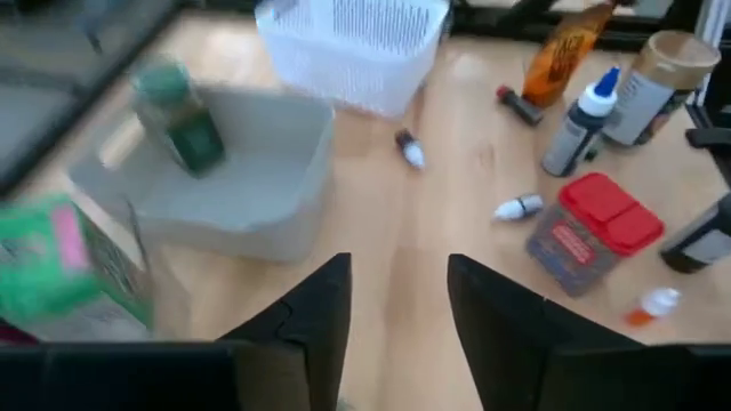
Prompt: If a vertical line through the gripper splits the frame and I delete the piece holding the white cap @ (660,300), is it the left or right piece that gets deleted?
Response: right

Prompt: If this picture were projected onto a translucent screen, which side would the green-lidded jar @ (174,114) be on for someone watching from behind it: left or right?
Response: right

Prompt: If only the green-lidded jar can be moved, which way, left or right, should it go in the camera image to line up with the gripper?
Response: right

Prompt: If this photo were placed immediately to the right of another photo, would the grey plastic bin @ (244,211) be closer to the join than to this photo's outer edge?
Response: yes

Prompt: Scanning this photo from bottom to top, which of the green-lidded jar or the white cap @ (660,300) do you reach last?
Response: the green-lidded jar

